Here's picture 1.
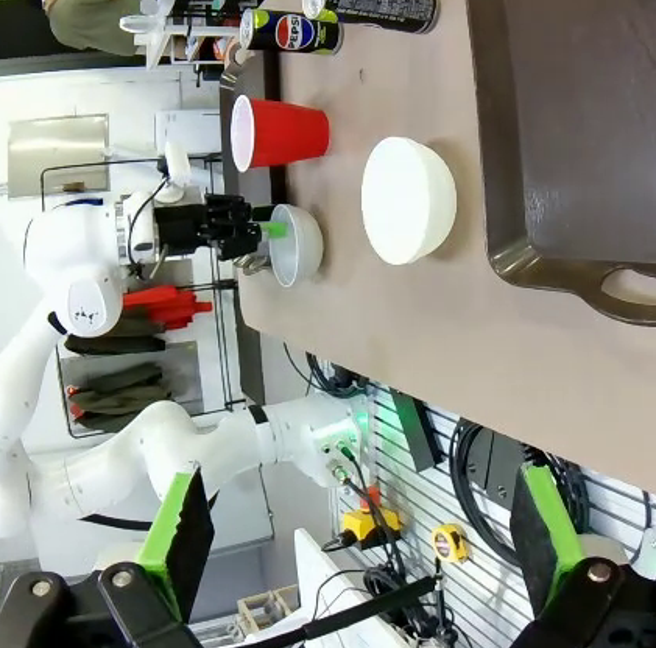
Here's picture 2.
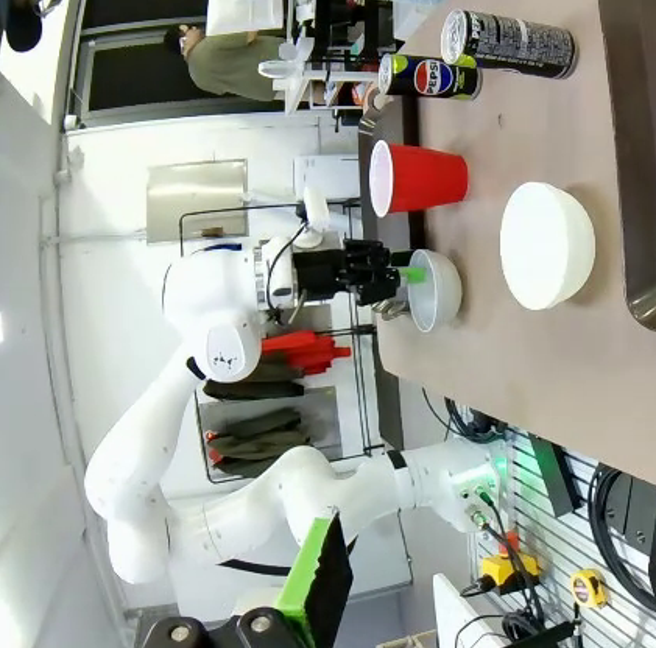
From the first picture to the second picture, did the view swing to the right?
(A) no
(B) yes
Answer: A
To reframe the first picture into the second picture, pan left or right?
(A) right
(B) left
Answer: B
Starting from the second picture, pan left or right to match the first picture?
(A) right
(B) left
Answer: A
